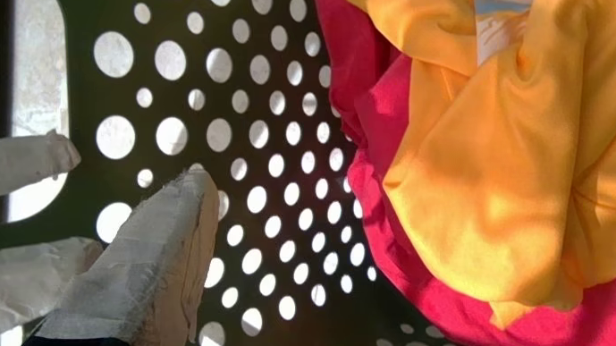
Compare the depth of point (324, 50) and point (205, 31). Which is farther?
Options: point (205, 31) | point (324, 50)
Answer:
point (324, 50)
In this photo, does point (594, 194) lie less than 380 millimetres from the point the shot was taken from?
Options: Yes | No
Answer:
Yes
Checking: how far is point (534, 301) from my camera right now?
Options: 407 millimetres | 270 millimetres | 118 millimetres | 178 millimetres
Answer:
270 millimetres
